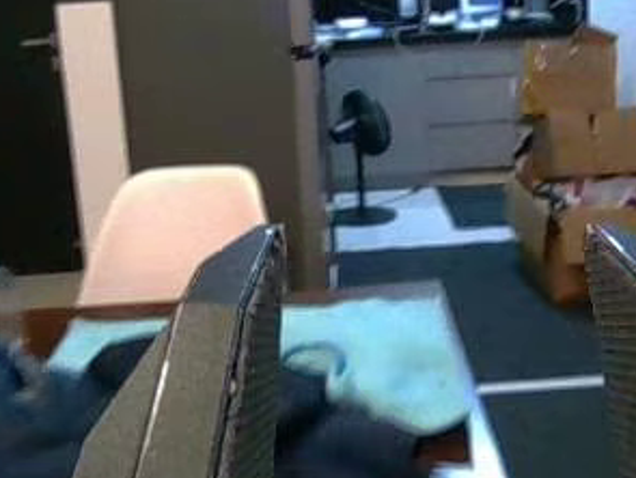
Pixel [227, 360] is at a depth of 8.3 centimetres.
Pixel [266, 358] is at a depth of 9.4 centimetres.
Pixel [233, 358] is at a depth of 8.4 centimetres.
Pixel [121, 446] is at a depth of 7.8 centimetres.
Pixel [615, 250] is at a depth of 10.1 centimetres.
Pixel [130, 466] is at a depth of 7.6 centimetres.
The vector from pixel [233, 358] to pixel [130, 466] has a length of 1.4 centimetres.
